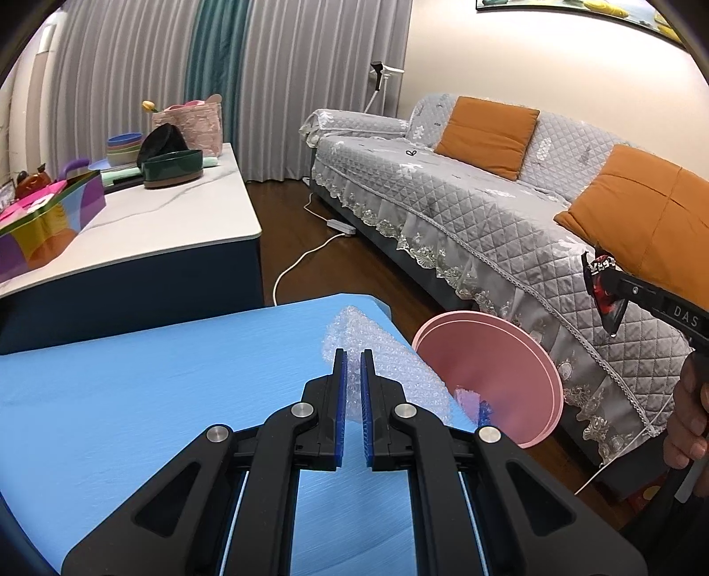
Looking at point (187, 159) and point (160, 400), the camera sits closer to point (160, 400).
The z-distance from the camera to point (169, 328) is 0.271 m.
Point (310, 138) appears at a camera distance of 1.441 m.
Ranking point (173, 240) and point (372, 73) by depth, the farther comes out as point (372, 73).
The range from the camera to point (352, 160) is 1.108 m.
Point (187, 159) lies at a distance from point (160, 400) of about 0.458 m.
